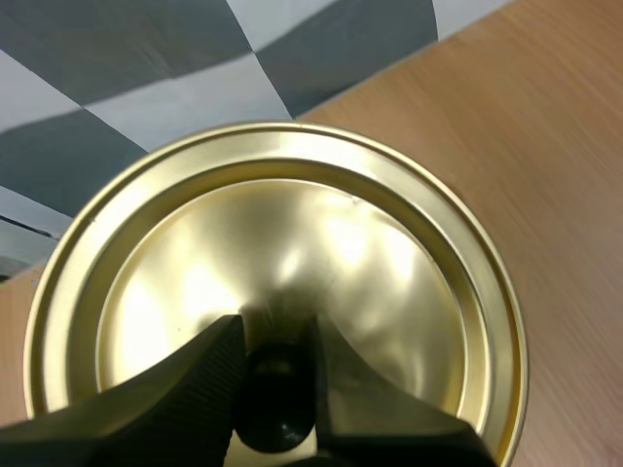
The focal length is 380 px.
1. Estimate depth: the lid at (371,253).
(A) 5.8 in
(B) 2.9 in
A
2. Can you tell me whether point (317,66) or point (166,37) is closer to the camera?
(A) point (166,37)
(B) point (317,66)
A
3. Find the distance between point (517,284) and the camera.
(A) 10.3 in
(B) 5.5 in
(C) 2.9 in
A
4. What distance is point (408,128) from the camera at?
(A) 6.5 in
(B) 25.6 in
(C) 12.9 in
C
